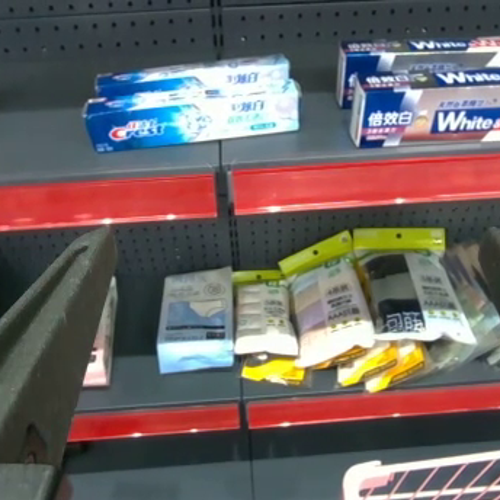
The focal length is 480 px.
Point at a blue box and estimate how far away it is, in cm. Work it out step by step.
Location: (141, 121)
Endpoints: (87, 127), (298, 103)
Size in the image = √((298 − 87)² + (127 − 103)²) = 212 px
Real size ≈ 19.5 cm
Distance from the camera = focal length × real size / size in the image = 480 × 19.5 / 212 = 44.2 cm
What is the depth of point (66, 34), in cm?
62.3
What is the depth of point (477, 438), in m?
1.067
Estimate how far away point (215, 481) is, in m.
1.015
